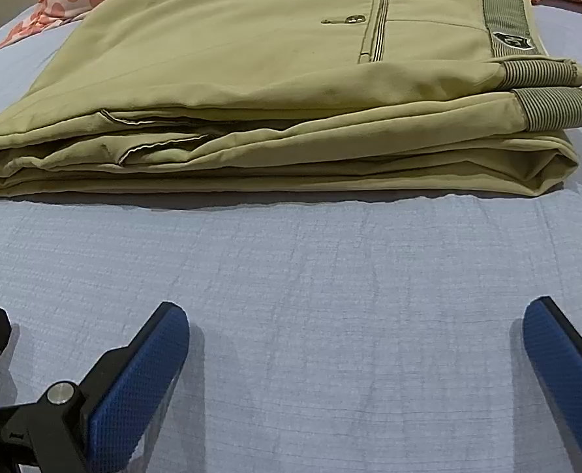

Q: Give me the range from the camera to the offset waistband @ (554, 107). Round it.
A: 5 in
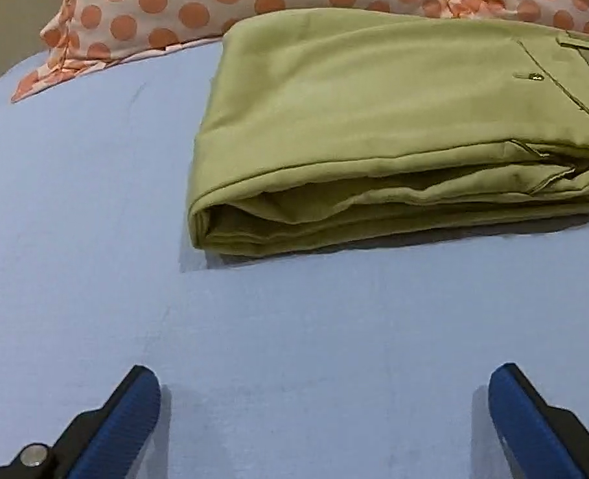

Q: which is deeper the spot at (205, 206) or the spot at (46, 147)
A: the spot at (46, 147)
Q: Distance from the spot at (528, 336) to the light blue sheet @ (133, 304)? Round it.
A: 6 in
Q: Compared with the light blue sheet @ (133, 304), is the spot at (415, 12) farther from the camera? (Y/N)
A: Y
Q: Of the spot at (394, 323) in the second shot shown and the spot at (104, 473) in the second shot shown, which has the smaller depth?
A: the spot at (104, 473) in the second shot shown
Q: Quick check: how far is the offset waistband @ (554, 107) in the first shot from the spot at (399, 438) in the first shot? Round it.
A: 5 in
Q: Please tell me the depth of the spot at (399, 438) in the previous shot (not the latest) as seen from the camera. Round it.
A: 4 in
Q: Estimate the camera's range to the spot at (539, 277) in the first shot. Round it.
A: 4 in
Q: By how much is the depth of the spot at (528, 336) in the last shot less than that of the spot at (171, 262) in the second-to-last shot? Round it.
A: 1 in
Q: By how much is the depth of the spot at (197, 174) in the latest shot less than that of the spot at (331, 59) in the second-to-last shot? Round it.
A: 1 in
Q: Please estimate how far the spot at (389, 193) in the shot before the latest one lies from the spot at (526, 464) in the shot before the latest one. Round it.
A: 4 in
